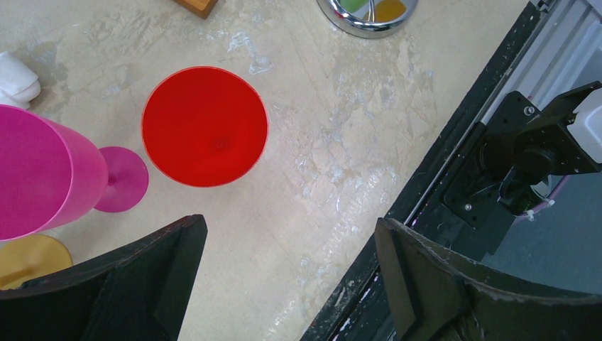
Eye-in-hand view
> After turning the image 90 degrees counterclockwise, is the pink cup at (63, 177) below or above the red cup at (206, 115)?
below
> If the pink cup at (63, 177) and the red cup at (206, 115) were packed in a box in reverse order from how the photo shows them, which side would the pink cup at (63, 177) be on, right or left?
right
